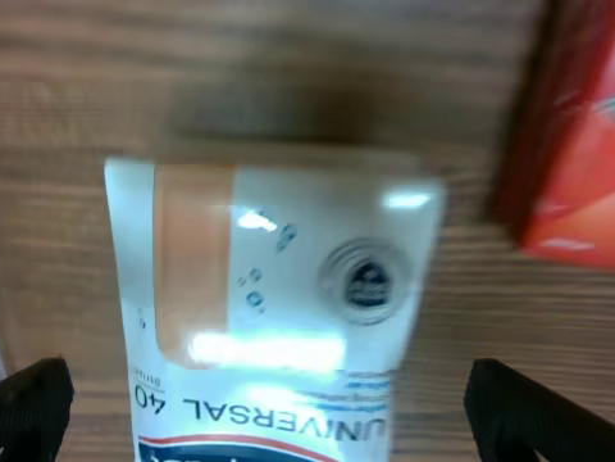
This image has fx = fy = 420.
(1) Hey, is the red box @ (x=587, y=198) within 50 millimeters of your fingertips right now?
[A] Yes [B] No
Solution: B
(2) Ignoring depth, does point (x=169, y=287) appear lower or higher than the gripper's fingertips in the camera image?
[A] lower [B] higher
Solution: B
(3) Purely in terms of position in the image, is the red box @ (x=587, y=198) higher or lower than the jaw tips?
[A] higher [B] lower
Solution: A
